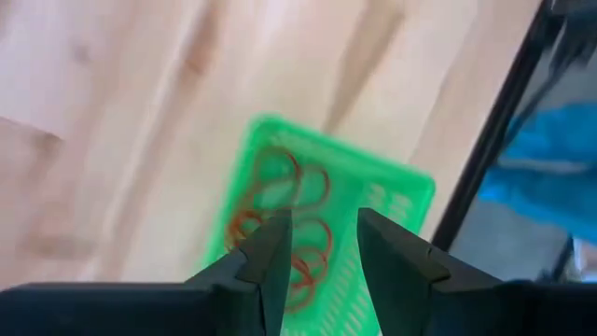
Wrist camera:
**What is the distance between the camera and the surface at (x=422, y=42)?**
~22.1 centimeters

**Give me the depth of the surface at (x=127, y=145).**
~18.6 centimeters

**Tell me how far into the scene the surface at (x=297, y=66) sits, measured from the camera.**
~20.3 centimeters

